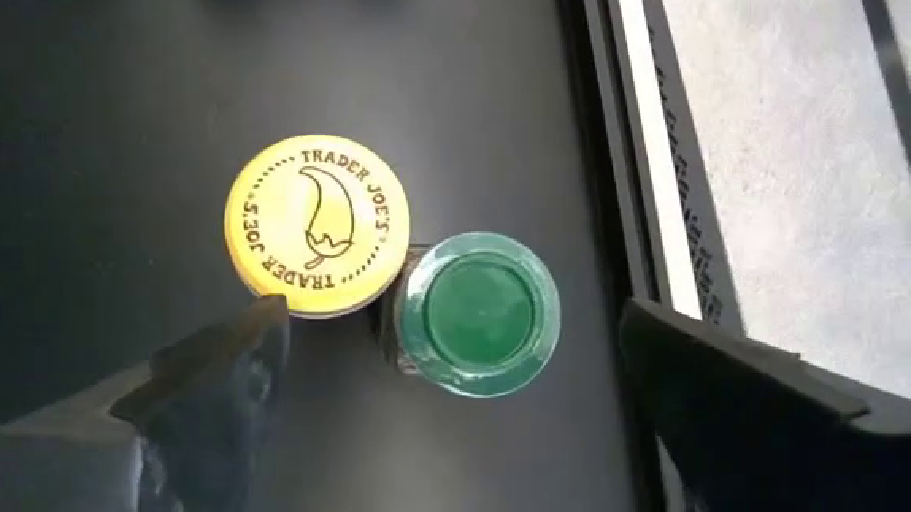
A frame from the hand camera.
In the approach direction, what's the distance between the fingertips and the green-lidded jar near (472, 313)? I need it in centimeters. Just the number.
1.5
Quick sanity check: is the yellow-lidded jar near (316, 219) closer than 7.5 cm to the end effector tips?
Yes
